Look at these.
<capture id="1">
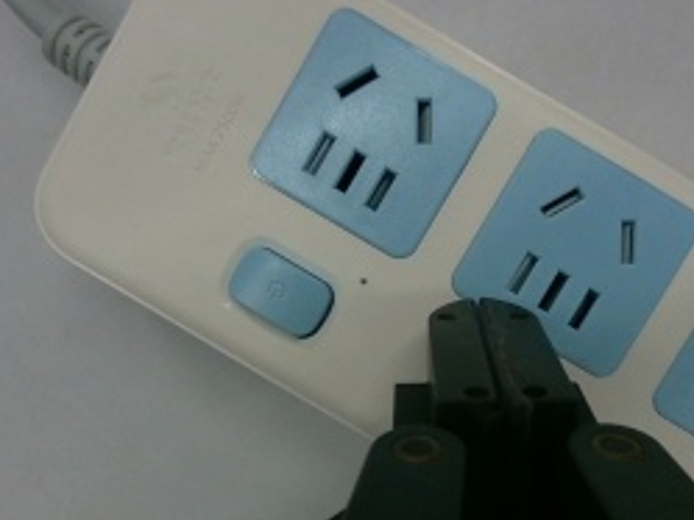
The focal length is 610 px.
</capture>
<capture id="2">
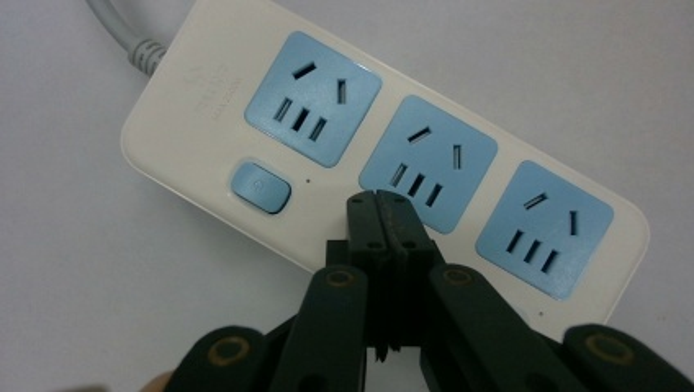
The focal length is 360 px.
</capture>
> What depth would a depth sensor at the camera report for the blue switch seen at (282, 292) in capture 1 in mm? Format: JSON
{"value_mm": 112}
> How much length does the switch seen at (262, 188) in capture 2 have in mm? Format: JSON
{"value_mm": 19}
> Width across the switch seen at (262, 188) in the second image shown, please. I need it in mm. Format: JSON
{"value_mm": 12}
